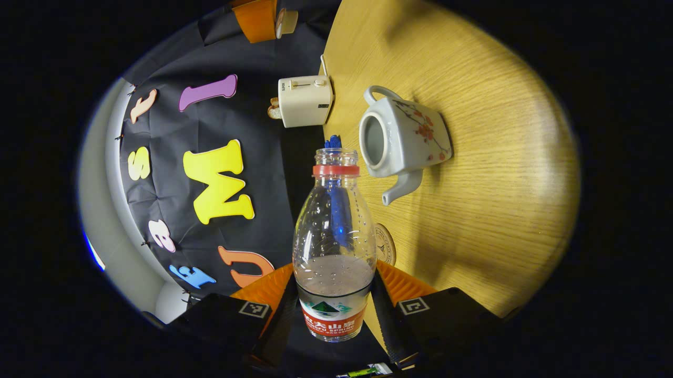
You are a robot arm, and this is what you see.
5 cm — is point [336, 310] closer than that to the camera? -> No
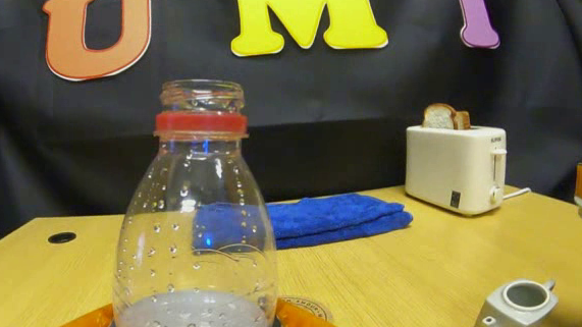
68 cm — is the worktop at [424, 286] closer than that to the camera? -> Yes
